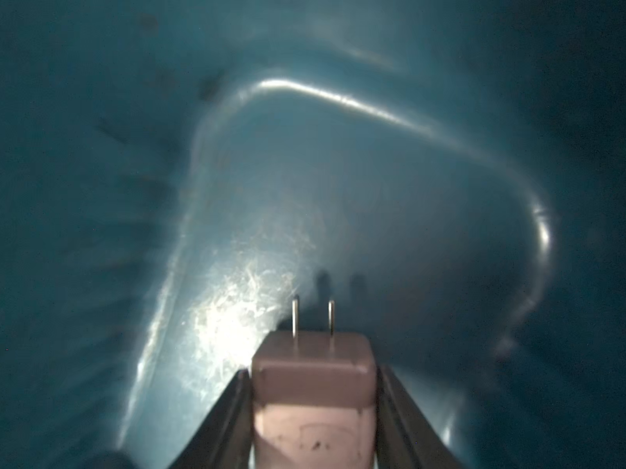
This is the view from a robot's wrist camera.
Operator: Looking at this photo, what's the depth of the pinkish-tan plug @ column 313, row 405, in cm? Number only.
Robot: 7.7
